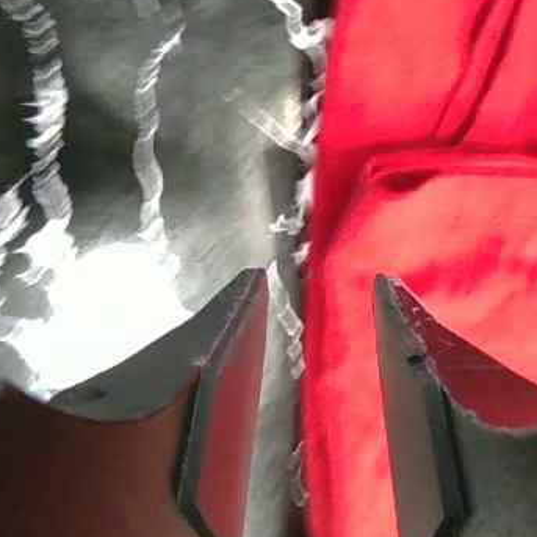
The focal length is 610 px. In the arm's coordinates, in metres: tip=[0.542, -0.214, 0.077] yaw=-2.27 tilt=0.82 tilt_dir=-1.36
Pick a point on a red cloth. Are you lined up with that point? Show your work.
Red cloth: at (515, 165)
Going straight down, the gripper lands at: (225, 233)
Gap right in the picture ≈ 0.102 m
Gap up in the picture ≈ 0.017 m
Picture right, in the arm's axes = (cos(yaw), sin(yaw)) = (cos(-2.27), sin(-2.27)) = (-0.644, -0.765)
Picture up, in the arm's axes = (-sin(yaw), cos(yaw)) = (0.765, -0.644)
Move = gap right * picture right + gap up * picture up = 0.102 * (-0.644, -0.765) + 0.017 * (0.765, -0.644) = (-0.053, -0.089) m
New position = tip + move = (0.542, -0.214) + (-0.053, -0.089) = (0.489, -0.303) m
Length of the move = sqrt((-0.053)^2 + (-0.089)^2) = 0.104 m
Lined up (within 0.02 m)? 0.104 >= 0.02, so no
